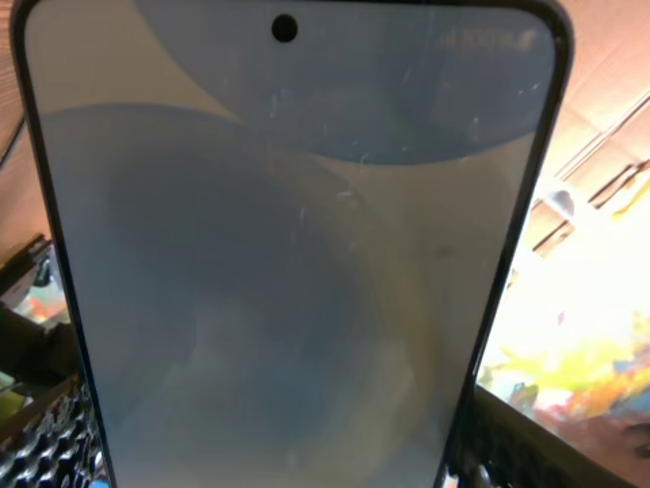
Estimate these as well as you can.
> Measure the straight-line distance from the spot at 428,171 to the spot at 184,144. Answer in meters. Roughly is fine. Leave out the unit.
0.04
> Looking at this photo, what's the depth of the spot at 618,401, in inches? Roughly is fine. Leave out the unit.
50
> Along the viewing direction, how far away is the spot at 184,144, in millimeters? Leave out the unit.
63
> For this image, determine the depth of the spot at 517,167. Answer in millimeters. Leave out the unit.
66
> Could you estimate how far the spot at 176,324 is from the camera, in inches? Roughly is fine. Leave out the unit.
3
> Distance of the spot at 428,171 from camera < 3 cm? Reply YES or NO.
NO
